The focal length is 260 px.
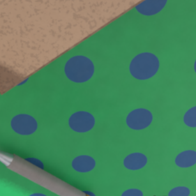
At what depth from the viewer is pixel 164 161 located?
0.604 ft

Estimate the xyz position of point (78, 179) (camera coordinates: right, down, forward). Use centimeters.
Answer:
(-1.5, 5.9, 18.7)

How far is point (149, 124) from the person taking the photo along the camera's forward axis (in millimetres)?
166

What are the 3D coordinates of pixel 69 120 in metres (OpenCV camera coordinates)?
(-0.018, 0.014, 0.159)

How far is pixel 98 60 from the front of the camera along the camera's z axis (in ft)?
0.461

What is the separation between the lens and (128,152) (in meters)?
0.177

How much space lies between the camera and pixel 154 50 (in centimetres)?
14.0

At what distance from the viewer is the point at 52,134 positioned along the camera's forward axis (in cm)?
16.4

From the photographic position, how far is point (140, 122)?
0.164 meters

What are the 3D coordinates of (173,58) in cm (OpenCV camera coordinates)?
(4.1, -2.1, 14.4)

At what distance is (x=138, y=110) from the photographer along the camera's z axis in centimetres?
16.0

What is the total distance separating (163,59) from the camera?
143 millimetres

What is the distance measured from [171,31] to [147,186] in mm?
118
